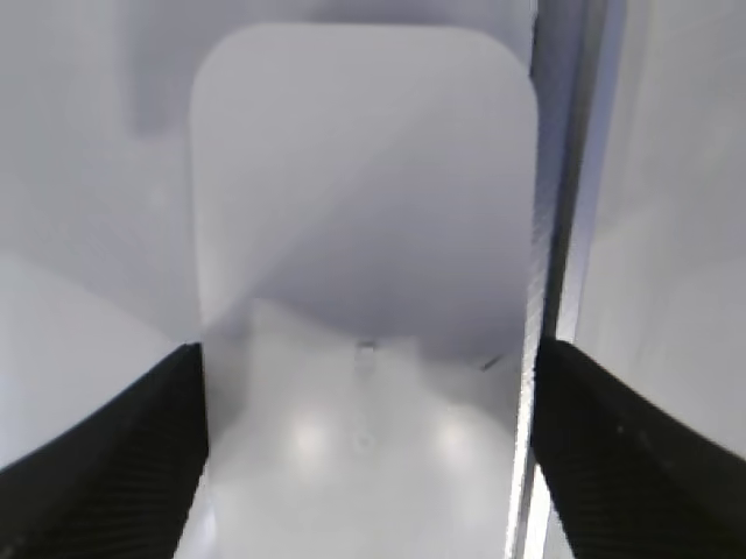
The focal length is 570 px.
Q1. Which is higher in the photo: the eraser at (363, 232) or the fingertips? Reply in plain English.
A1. The eraser at (363, 232) is higher in the photo.

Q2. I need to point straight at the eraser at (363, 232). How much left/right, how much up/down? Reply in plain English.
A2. In the plane perpendicular to the gripper's axis, the tool must move to align with the eraser at (363, 232) by 0.1 cm left and 3.2 cm up.

